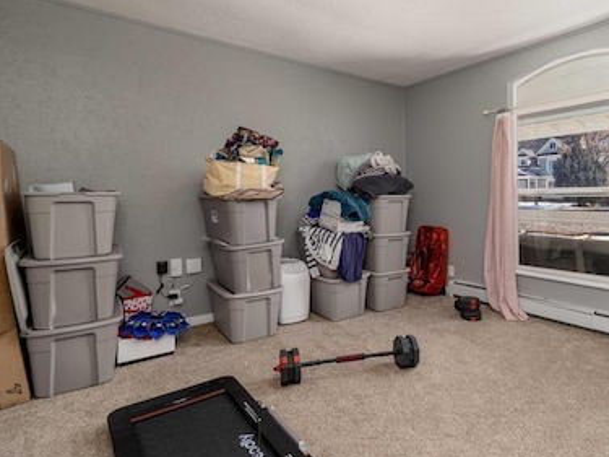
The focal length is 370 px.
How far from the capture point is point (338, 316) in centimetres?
327

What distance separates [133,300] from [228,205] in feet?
2.83

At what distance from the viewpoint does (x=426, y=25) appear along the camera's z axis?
2.68 m

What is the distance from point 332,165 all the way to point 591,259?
250 centimetres

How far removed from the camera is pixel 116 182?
3.01 metres

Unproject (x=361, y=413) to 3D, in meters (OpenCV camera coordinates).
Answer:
(0.30, 0.89, 1.87)

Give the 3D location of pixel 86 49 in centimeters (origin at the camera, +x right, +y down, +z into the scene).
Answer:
(-149, -128, 283)

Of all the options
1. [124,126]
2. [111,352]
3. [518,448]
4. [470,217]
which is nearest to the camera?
[518,448]

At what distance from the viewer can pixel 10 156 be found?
2.50 metres

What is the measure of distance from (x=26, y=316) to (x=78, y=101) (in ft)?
4.84

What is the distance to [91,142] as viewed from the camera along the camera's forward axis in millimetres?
2901

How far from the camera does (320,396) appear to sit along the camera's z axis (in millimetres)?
2067

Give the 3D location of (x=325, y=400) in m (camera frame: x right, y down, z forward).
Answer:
(0.14, 0.88, 2.02)

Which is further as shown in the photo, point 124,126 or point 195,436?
point 124,126

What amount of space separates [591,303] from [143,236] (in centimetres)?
355

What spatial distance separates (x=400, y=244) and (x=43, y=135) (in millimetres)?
2847

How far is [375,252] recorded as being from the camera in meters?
3.43

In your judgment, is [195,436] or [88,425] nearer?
[195,436]

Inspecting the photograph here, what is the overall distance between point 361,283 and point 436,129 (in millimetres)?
1922

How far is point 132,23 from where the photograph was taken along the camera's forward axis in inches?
116

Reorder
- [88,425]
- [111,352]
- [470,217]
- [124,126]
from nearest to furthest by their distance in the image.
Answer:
[88,425]
[111,352]
[124,126]
[470,217]

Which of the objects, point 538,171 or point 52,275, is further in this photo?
point 538,171

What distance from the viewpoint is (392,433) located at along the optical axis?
171 centimetres
